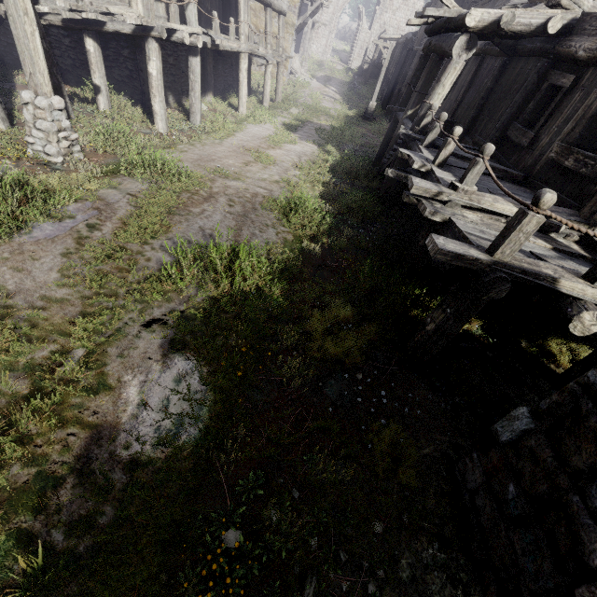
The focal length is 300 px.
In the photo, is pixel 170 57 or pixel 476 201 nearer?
pixel 476 201

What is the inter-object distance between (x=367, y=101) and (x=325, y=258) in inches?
1226

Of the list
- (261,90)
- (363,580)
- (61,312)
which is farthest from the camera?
(261,90)

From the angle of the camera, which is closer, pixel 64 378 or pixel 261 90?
pixel 64 378

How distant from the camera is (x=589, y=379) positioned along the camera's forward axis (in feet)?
7.16

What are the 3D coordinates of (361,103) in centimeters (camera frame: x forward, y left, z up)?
(2928, -618, 1917)

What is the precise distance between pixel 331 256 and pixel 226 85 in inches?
658

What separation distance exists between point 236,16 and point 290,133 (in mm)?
9650

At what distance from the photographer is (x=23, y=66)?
5.79 metres

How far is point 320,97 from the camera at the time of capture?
26125 millimetres

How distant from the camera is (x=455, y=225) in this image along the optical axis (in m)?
4.28

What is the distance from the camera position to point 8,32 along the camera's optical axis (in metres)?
11.6

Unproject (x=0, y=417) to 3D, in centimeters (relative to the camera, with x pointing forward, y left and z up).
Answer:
(250, 250, -100)

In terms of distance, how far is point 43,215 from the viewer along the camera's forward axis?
4648 mm

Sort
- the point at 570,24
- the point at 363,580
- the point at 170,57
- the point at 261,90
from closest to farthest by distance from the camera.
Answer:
the point at 363,580, the point at 570,24, the point at 170,57, the point at 261,90

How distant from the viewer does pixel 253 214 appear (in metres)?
6.65

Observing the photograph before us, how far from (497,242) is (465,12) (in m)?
7.44

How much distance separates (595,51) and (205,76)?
15.5m

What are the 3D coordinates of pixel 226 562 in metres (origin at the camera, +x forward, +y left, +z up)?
(2.37, 0.57, -2.09)

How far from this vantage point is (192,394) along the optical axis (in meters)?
3.21

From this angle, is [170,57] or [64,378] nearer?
[64,378]

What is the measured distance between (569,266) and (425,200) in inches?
86.0

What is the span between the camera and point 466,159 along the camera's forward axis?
7109 millimetres
